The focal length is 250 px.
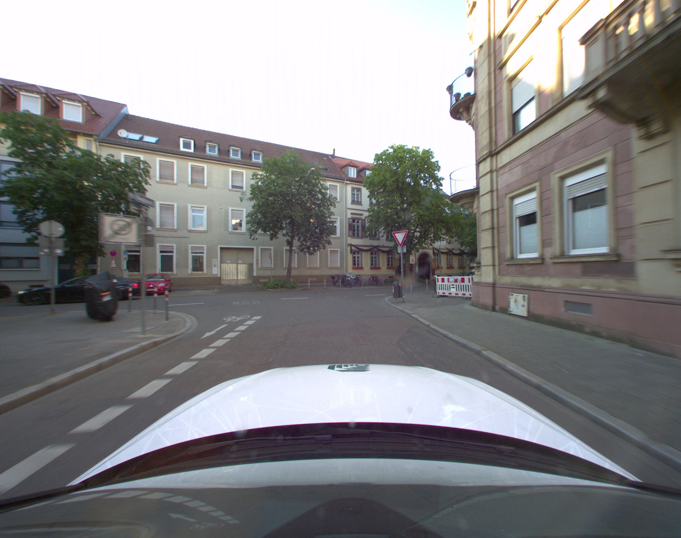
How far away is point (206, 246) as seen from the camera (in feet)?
78.2

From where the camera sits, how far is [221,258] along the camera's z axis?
81.7ft

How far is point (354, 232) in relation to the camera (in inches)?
1238

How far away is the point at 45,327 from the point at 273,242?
65.5 feet

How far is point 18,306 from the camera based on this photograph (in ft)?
40.4

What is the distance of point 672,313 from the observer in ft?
12.8

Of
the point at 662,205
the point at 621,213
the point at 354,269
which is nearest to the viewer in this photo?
the point at 662,205

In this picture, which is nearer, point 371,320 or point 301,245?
point 371,320

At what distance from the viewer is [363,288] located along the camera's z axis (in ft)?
73.7

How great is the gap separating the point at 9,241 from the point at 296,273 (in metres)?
21.2

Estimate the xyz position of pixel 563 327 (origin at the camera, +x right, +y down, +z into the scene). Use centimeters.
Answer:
(496, 135, 579)

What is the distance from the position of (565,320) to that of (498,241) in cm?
322

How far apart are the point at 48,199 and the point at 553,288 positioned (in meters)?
24.0

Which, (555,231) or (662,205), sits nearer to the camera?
(662,205)

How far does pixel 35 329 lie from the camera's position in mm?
6586

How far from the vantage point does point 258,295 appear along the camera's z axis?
15.8 metres

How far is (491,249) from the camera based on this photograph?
8.39 metres

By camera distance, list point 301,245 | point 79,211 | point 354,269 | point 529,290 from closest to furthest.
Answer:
point 529,290 < point 79,211 < point 301,245 < point 354,269

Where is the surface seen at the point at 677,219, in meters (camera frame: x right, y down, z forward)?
(5.06, -0.73, 3.87)

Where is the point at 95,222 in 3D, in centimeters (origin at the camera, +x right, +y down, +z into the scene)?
(-1681, -301, 1713)

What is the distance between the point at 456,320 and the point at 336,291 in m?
12.6

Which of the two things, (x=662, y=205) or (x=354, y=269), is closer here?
(x=662, y=205)

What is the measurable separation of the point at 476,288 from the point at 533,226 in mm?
2910
